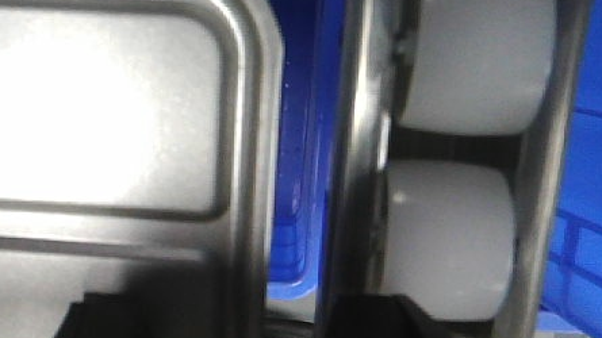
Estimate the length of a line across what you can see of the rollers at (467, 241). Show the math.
Physical size ≈ 2.3 cm
Endpoints: (386, 238), (513, 244)
Size in the image = √((513 - 386)² + (244 - 238)²) = 127 px
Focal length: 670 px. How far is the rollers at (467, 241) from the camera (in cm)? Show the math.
Depth = focal length · physical size / size in the image = 670 · 2.3 / 127 = 12.1 cm
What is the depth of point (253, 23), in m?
0.11
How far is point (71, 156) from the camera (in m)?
0.12
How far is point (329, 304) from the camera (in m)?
0.13
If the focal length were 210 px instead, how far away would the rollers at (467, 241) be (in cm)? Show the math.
Depth = focal length · physical size / size in the image = 210 · 2.3 / 127 = 3.8 cm
